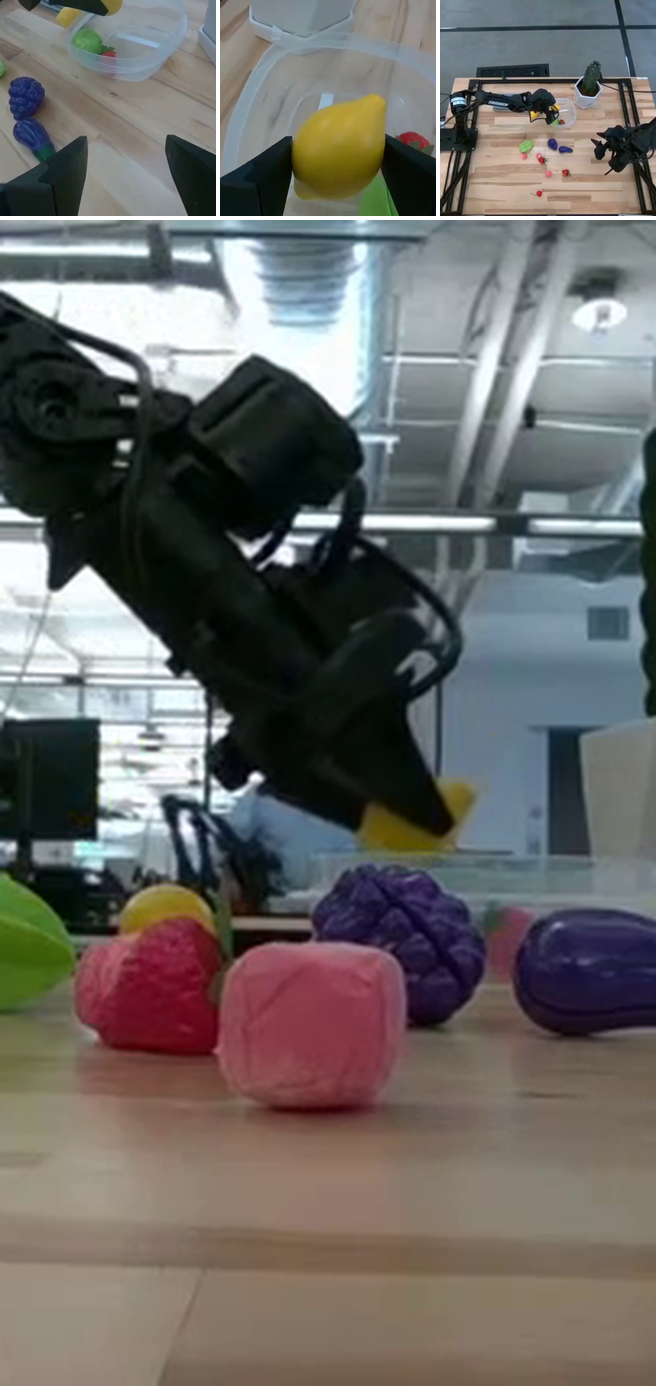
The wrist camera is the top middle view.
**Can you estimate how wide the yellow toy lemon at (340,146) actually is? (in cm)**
4.2 centimeters

